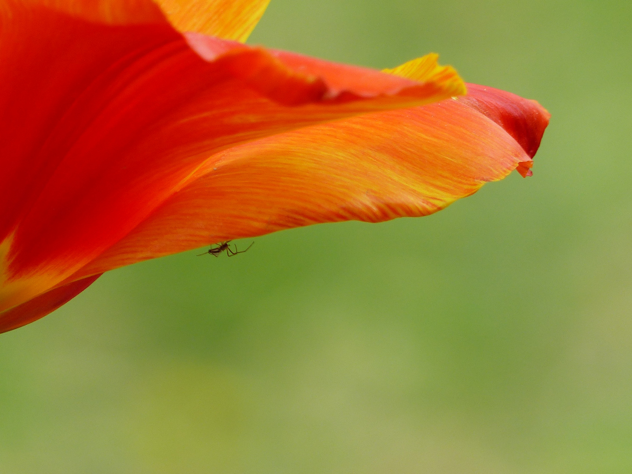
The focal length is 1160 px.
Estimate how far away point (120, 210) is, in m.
0.143
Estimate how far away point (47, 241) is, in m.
0.144
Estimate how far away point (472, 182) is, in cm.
14.8
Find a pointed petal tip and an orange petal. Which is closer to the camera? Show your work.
Pointed petal tip: pixel (431, 73), depth ≈ 12.0 cm
Orange petal: pixel (338, 176), depth ≈ 14.9 cm
Comparison: 12.0 < 14.9
Closer to the camera: pointed petal tip
